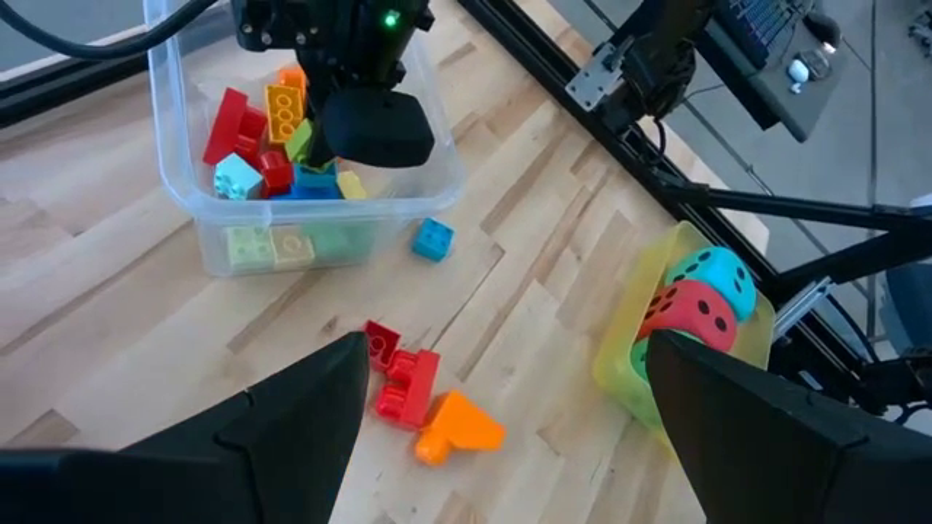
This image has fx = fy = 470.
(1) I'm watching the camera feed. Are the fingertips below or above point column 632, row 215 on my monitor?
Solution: Below.
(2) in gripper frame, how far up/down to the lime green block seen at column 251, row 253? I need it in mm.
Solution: Down by 65 millimetres.
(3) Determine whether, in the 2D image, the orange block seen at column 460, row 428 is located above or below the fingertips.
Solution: Below.
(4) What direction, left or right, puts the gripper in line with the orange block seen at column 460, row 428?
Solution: Left.
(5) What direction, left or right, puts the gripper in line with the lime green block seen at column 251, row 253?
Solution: Left.
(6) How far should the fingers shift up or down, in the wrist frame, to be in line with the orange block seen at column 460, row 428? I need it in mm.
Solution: Down by 207 millimetres.
